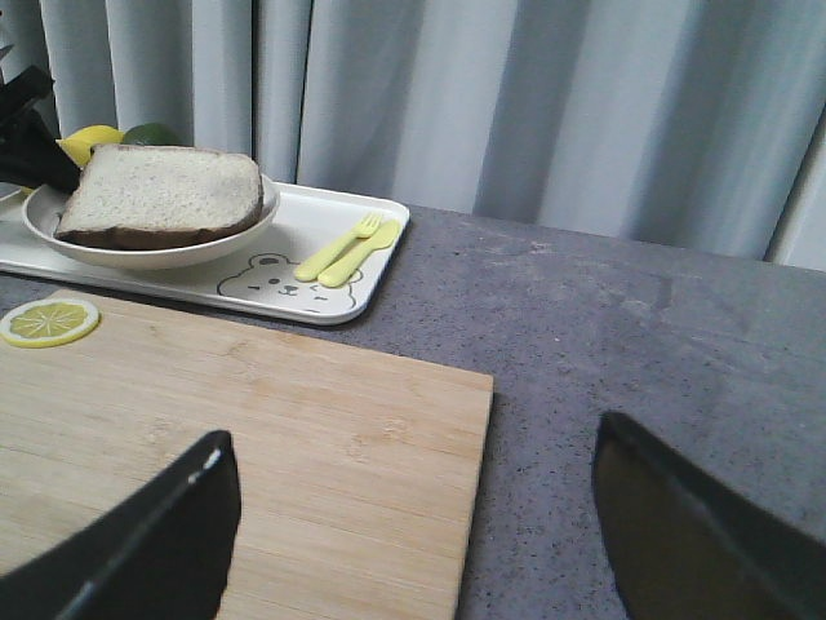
Is the statement 'the lemon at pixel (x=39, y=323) is to the right of the gripper, as the camera sees it' false or true?

false

Counting everything to the gripper's left as seen by the camera, is the lemon one of the things counted?

yes

